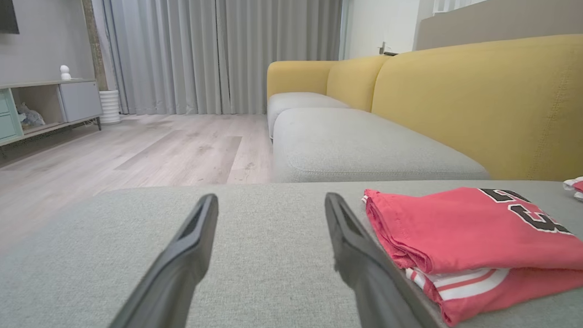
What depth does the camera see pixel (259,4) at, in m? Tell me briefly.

3.24 m or so.

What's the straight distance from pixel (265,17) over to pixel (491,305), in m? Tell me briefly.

I'd say 3.62 m.

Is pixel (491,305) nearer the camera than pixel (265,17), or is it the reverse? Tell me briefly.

Pixel (491,305) is nearer the lens.

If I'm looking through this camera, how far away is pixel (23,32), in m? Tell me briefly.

That's 1.93 m.

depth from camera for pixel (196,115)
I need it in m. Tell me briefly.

Around 3.44 m.

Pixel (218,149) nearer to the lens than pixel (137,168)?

nope

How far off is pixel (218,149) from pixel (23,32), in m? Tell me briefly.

Just about 1.84 m.

